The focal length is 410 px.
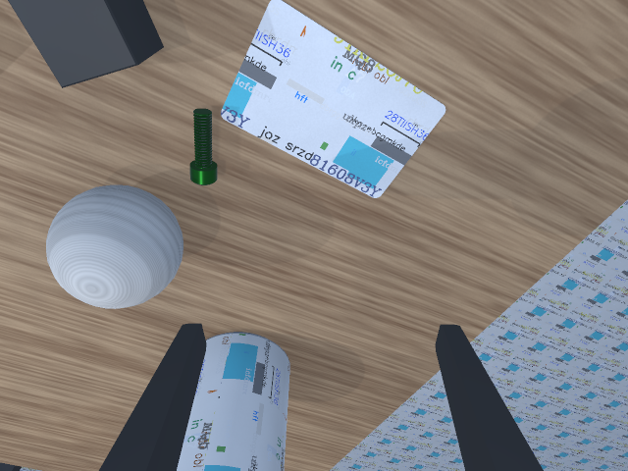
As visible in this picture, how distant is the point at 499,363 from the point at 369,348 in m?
1.730

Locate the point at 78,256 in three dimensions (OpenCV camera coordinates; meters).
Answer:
(-0.093, 0.008, 0.160)

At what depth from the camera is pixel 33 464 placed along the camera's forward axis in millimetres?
373

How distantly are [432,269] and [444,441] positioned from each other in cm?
226.4

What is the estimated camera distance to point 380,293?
24.5 centimetres

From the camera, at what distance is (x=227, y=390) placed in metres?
0.226

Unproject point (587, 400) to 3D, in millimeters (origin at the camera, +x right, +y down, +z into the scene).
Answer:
(1288, 779, 1914)

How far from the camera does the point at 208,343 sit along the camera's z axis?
10.17 inches

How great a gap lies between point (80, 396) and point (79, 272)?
202 millimetres

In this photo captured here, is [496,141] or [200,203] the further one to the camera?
[200,203]

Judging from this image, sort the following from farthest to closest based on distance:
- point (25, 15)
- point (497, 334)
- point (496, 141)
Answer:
1. point (497, 334)
2. point (496, 141)
3. point (25, 15)

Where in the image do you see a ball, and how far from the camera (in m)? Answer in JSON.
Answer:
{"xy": [114, 246], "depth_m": 0.162}

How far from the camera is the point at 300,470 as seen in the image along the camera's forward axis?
37.8 centimetres

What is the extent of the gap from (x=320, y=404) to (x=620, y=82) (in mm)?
272

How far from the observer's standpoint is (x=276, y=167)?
19.6 cm

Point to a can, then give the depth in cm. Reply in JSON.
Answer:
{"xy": [238, 406], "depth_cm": 21.9}

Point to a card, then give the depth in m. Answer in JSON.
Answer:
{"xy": [328, 102], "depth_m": 0.176}

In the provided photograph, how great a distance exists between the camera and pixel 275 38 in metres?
0.162

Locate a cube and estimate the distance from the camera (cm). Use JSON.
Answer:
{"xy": [88, 35], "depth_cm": 13.4}

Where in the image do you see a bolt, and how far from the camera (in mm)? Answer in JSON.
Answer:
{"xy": [203, 149], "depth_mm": 181}

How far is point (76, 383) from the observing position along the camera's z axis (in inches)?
11.77

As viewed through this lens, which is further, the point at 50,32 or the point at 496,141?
the point at 496,141
